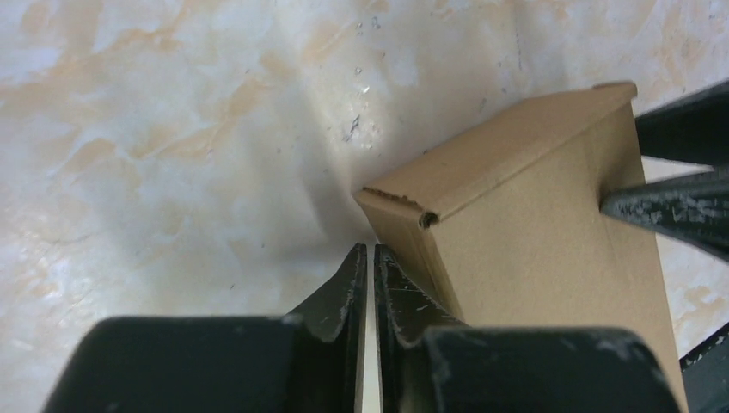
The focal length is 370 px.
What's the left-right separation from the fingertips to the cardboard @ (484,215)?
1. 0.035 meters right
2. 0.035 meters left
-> 1
